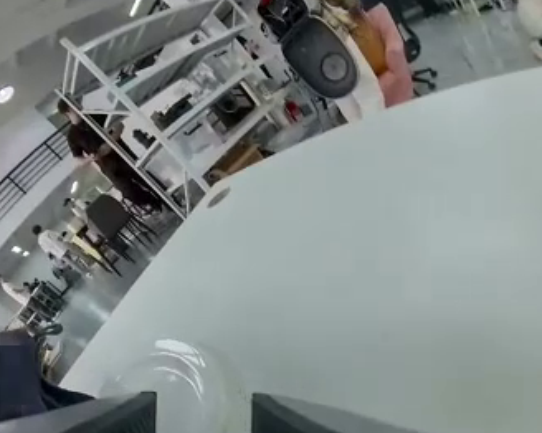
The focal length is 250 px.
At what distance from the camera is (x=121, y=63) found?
2.090 metres

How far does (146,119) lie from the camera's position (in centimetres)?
161.3

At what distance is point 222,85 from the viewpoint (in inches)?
90.40

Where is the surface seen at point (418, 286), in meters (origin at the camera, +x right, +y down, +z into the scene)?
(0.096, 0.040, 0.153)

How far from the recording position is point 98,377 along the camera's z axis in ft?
0.797

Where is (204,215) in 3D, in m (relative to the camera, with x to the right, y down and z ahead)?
(-0.128, -0.004, 0.477)

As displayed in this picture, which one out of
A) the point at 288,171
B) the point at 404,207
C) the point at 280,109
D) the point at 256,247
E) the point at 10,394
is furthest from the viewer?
the point at 280,109

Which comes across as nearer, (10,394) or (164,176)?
(10,394)

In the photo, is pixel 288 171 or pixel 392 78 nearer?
pixel 288 171

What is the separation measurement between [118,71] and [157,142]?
113.3 cm

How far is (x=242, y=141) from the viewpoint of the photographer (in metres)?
2.364

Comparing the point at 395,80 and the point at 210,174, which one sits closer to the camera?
the point at 395,80

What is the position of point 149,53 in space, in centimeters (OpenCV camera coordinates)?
(-119.1, -186.5, 238.9)

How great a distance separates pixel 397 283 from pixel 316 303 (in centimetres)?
5.9

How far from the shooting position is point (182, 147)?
73.45 inches

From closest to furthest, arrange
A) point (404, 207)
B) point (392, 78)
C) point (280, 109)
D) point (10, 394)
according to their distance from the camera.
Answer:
point (10, 394) < point (404, 207) < point (392, 78) < point (280, 109)

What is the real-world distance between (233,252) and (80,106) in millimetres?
2389

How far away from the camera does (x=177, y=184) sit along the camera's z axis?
2.169m

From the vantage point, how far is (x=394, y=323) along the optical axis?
14.3 cm

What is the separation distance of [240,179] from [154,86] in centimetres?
219.5

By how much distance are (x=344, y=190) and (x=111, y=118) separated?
2.214m

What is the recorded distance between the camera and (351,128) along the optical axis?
383 mm

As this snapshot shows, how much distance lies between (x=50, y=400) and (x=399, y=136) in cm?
41.5
